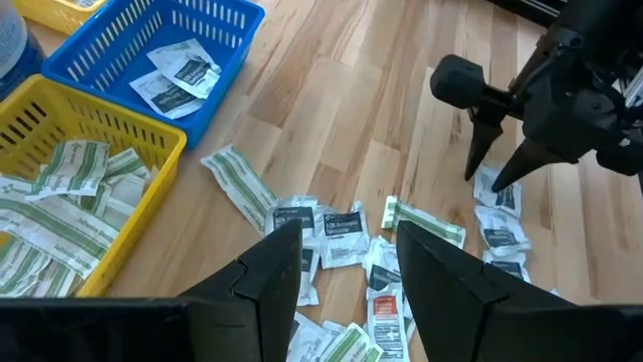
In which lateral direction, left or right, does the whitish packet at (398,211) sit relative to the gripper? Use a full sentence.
From the hand's current position, the whitish packet at (398,211) is to the right.
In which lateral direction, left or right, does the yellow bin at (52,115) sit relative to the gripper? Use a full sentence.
From the hand's current position, the yellow bin at (52,115) is to the left.
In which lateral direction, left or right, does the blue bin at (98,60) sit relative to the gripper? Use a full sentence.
From the hand's current position, the blue bin at (98,60) is to the left.
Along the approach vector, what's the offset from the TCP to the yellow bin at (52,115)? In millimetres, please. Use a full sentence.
The approach depth from the fingertips to the yellow bin at (52,115) is about 147 mm.
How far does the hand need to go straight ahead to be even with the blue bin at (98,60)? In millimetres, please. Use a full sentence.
The along-axis distance from the fingertips to the blue bin at (98,60) works out to 187 mm.
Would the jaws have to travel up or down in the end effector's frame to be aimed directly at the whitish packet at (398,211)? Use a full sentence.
To aim directly at the whitish packet at (398,211), the end effector must shift, in its own frame, down.
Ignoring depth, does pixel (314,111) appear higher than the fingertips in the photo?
Yes.
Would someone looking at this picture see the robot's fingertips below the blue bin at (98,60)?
Yes.
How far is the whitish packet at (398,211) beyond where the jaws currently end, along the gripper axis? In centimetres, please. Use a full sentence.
The remaining forward travel before the fingers are even with the whitish packet at (398,211) is 18.7 cm.
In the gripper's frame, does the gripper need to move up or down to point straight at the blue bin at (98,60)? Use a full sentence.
For pointing at the blue bin at (98,60), the required vertical shift in gripper coordinates is up.
